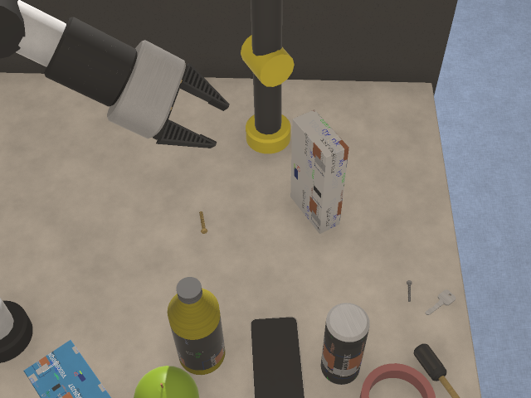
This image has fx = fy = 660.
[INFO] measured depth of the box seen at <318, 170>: 0.95 metres
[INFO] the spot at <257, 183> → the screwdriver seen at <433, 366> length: 0.42 metres
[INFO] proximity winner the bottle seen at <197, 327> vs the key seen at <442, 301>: The bottle
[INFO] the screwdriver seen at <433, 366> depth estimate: 0.88 metres
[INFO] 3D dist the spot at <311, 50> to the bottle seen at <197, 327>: 0.62 metres
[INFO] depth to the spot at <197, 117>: 1.21 metres
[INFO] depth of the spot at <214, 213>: 1.07 metres
